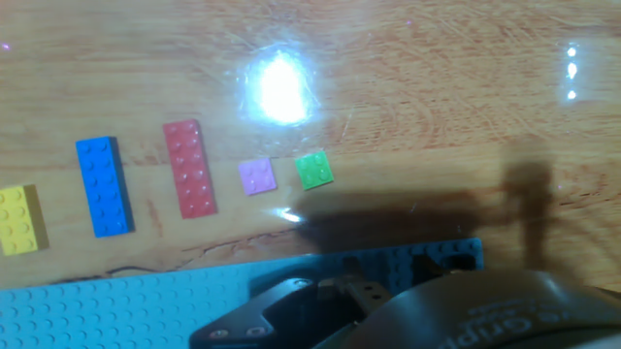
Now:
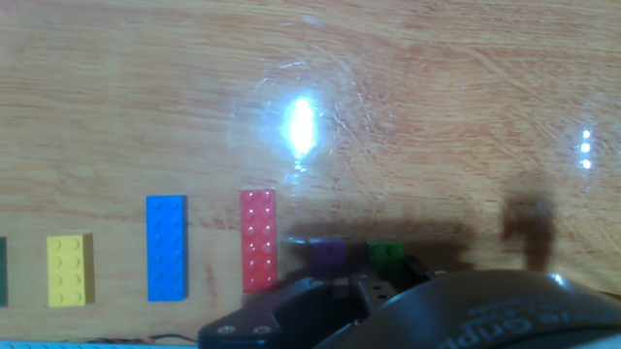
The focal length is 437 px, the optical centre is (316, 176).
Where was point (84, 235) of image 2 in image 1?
[25, 186]
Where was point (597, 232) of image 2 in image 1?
[510, 118]
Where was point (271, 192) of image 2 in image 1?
[194, 123]
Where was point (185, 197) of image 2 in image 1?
[114, 139]
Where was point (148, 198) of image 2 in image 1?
[78, 143]
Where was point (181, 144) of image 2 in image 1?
[102, 90]
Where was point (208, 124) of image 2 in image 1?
[124, 66]
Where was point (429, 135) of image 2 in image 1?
[339, 48]
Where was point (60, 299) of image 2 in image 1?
[14, 247]
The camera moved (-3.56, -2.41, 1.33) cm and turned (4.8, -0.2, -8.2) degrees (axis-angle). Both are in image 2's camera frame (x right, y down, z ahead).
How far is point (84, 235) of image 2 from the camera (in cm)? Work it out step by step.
In image 1: (25, 186)
Lens distortion: small
With the camera's turn undone = (25, 186) rotated by (-4.8, 0.2, 8.2) degrees = (26, 181)
Shift in x = 26 - 84 = -58 px
Pixels from centre = 26 - 316 = -290 px
Depth = (focal length * move right - pixels from centre * move ahead) / shift = (437 * (-3.56) - (-290) * 1.33) / (-58) = (-1555.72 - (-385.7)) / (-58) = -1170.02 / (-58) = 20.2 cm
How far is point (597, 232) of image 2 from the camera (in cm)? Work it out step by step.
In image 1: (510, 118)
Lens distortion: small
With the camera's turn undone = (510, 118) rotated by (-4.8, 0.2, 8.2) degrees = (515, 183)
Shift in x = 515 - 597 = -82 px
Pixels from centre = 515 - 316 = 199 px
Depth = (focal length * move right - pixels from centre * move ahead) / shift = (437 * (-3.56) - 199 * 1.33) / (-82) = (-1555.72 - 264.67) / (-82) = -1820.39 / (-82) = 22.2 cm
